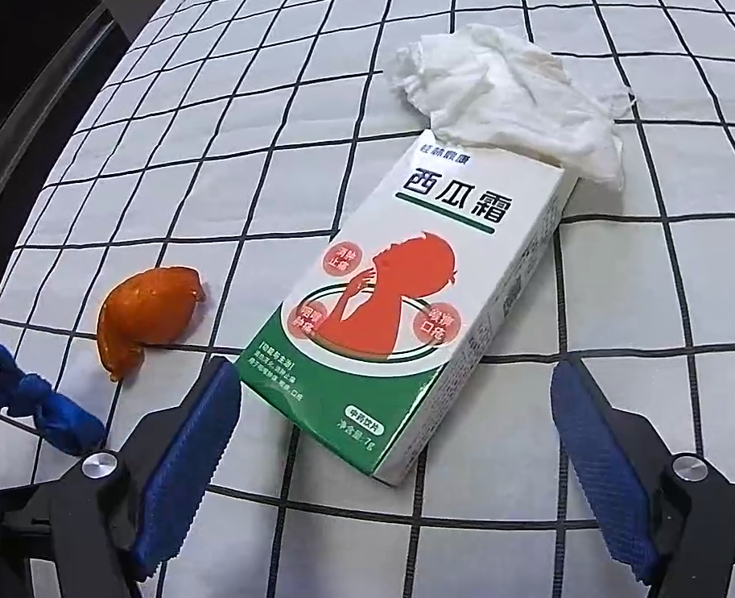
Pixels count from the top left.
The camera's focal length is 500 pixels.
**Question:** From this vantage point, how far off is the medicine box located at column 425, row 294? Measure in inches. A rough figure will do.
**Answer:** Roughly 5in.

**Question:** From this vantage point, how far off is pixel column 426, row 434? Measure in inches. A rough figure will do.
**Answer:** Roughly 5in.

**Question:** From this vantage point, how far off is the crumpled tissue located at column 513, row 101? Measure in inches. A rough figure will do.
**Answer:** Roughly 6in.

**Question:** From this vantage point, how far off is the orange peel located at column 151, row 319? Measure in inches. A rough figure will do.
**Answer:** Roughly 6in.

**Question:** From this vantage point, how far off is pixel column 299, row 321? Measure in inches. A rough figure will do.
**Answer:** Roughly 5in.

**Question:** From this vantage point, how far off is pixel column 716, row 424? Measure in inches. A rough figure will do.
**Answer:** Roughly 4in.

